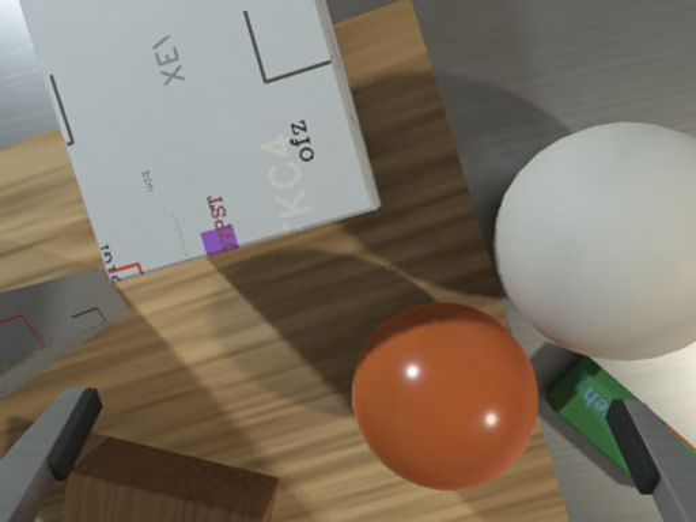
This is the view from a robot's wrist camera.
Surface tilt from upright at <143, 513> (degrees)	90°
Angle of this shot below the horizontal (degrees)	82°
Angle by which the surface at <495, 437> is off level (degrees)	24°
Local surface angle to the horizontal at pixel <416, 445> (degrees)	23°
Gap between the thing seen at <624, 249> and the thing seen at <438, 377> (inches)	0.2 in
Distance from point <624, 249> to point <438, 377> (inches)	2.2 in
